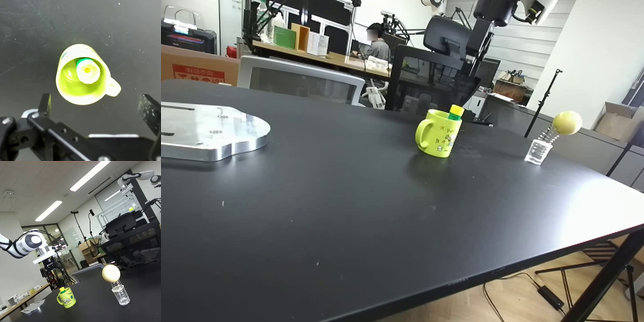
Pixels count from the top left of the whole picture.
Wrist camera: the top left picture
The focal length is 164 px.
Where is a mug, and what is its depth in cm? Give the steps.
Position in the image: (81, 100)
Endpoints: (59, 93), (104, 63)
Size in the image = sqrt((104 - 59)^2 + (93 - 63)^2) = 54 px
True size: about 8.4 cm
Depth = focal length * true size / size in the image = 164 * 8.4 / 54 = 25.5 cm
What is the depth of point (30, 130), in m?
0.111
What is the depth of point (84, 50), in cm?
27.0
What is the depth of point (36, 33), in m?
0.323
